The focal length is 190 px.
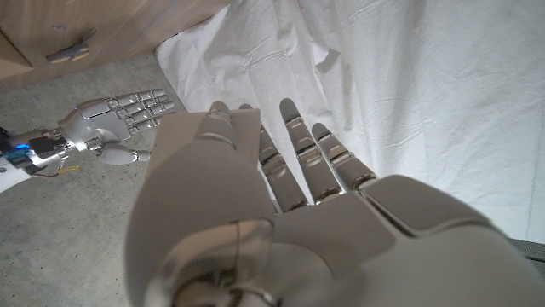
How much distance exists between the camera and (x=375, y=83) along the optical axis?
0.533m

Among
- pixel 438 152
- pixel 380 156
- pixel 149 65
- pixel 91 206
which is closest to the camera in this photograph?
pixel 438 152

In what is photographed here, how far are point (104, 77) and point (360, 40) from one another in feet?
2.924

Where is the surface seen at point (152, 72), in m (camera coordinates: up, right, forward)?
(0.360, -0.525, 0.847)

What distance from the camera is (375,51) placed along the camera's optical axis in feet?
1.644

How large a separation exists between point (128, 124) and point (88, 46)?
212 millimetres

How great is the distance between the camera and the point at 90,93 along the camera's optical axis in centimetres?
68.4

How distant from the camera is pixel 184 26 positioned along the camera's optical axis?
0.667m

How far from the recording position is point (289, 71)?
65.6cm

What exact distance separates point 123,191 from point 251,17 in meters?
0.800

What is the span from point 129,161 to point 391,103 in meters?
0.677

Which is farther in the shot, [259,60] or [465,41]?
[259,60]

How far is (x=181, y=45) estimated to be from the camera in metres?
0.765

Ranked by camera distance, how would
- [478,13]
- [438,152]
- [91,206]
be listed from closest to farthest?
[478,13], [438,152], [91,206]

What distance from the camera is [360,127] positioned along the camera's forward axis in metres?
0.602

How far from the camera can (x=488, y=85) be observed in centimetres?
43.5

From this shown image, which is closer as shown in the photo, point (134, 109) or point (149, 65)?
point (134, 109)

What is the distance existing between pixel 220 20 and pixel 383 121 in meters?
0.635

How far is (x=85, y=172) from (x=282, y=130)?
76.5 centimetres

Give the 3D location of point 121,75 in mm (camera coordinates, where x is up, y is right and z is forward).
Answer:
(311, -593, 759)

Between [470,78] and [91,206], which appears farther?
[91,206]

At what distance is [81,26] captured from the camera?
0.350 m

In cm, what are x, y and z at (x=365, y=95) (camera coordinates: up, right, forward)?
(17.4, 28.2, 55.5)
